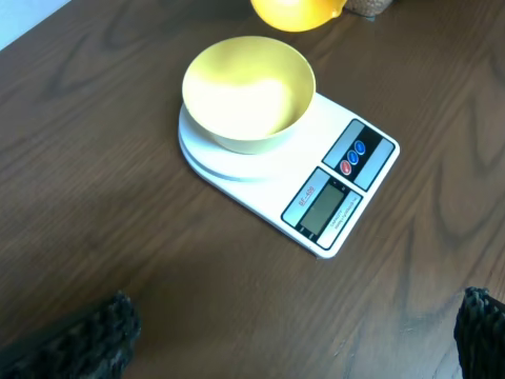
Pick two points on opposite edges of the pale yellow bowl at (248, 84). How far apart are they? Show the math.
Real span ~ 11.4 cm
Edges: (208, 131), (291, 48)
Apparent span = sqrt((291 - 208)**2 + (131 - 48)**2) = 117 px
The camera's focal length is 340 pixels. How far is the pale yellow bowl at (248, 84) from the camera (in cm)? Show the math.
Depth = focal length * real span / apparent span = 340 * 11.4 / 117 = 33.1 cm
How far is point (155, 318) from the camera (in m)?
0.30
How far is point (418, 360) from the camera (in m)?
0.29
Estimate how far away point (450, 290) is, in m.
0.32
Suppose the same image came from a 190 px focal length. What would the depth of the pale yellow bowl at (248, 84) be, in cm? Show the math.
Depth = focal length * real span / apparent span = 190 * 11.4 / 117 = 18.5 cm
